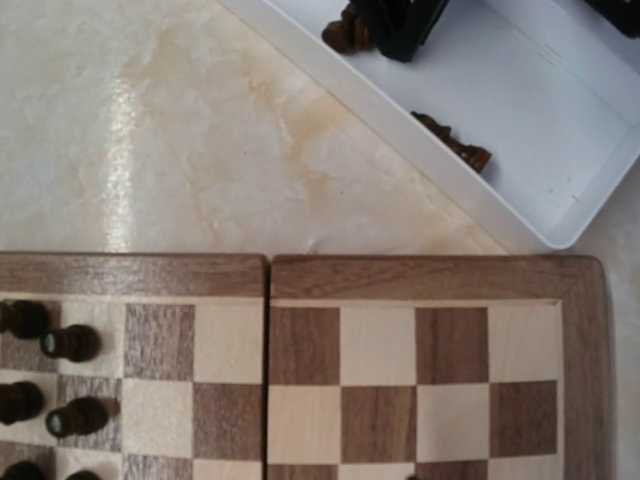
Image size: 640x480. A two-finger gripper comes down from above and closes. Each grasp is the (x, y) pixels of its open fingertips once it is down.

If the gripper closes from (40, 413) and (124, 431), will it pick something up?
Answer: Yes

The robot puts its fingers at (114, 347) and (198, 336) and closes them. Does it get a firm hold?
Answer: No

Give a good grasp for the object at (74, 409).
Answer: [[57, 376], [104, 460]]

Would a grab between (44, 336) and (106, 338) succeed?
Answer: Yes

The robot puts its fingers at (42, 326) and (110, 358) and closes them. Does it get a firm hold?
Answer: Yes

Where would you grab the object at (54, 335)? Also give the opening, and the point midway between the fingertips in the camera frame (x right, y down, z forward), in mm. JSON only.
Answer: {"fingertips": [[59, 311], [87, 377]], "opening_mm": 30, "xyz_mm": [-98, 42, 192]}

